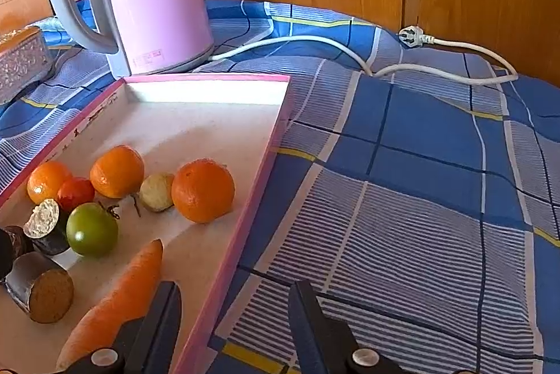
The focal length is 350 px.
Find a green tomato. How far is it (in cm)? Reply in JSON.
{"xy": [93, 230], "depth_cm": 19.8}
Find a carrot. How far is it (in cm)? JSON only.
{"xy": [122, 303], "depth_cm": 15.7}
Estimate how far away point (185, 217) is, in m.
0.22
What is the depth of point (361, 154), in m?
0.27
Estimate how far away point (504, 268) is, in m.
0.17
